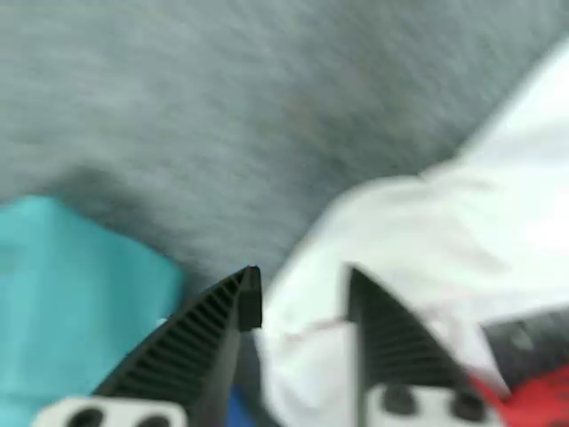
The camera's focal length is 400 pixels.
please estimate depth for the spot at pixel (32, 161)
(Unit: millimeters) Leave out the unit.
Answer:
207
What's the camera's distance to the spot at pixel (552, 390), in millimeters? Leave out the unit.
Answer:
184
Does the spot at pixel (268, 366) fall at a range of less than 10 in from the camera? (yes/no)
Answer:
Yes
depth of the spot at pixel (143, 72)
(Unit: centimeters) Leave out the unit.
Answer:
21
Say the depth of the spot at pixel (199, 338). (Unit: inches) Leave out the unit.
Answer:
4
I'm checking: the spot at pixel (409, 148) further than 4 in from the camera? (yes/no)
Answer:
Yes
